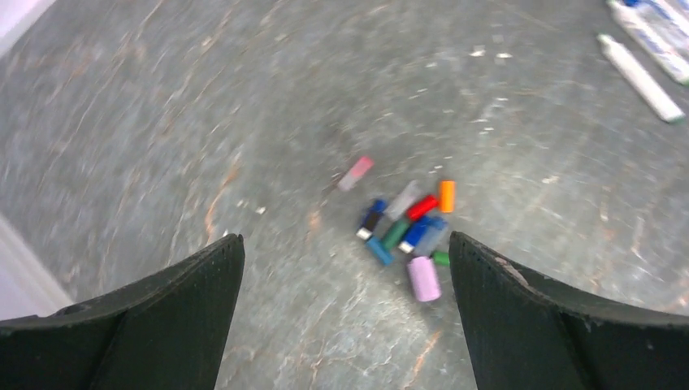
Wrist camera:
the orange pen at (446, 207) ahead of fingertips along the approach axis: 127 millimetres
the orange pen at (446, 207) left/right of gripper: right
